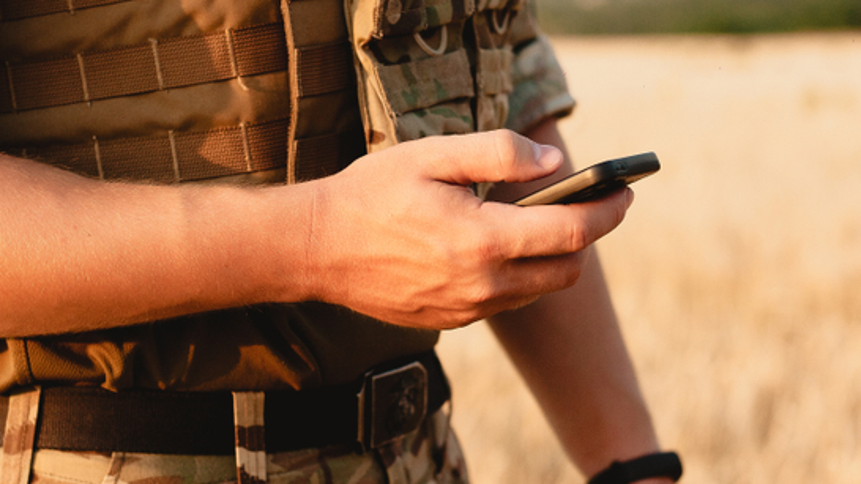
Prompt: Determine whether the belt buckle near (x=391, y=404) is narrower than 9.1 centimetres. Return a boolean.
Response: True

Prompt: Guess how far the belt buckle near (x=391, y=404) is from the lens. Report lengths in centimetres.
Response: Around 91.4 centimetres.

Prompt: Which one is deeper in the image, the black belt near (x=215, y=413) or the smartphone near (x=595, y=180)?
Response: The black belt is the more distant one.

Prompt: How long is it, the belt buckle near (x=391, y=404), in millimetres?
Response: Best guess, 61 millimetres.

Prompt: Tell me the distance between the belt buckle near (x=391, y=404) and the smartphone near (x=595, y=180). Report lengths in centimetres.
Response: Best guess: 25.7 centimetres.

